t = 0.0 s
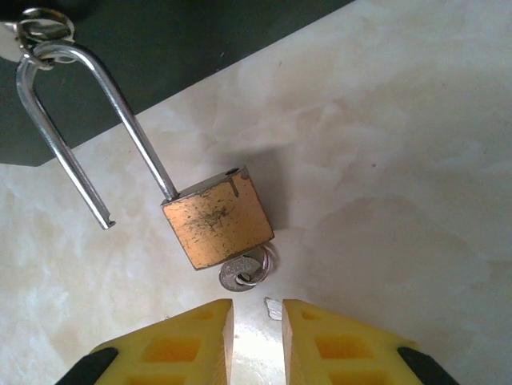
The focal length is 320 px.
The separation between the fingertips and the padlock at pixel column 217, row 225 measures 3 centimeters.
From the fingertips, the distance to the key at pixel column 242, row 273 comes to 2 centimeters.
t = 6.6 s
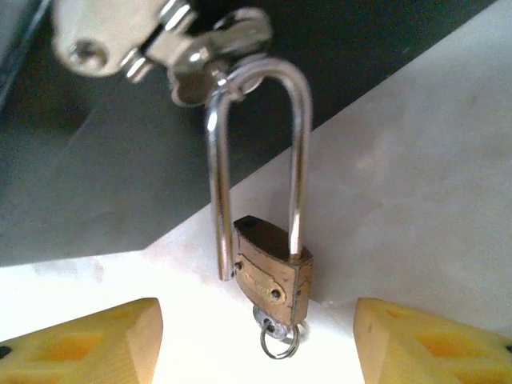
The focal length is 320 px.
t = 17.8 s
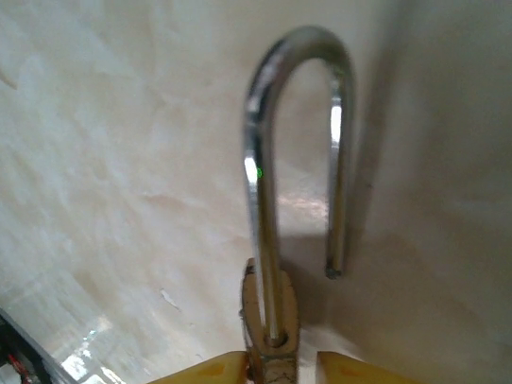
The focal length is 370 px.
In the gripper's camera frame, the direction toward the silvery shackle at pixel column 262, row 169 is up.
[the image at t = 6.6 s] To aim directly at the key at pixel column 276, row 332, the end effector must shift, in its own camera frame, down.
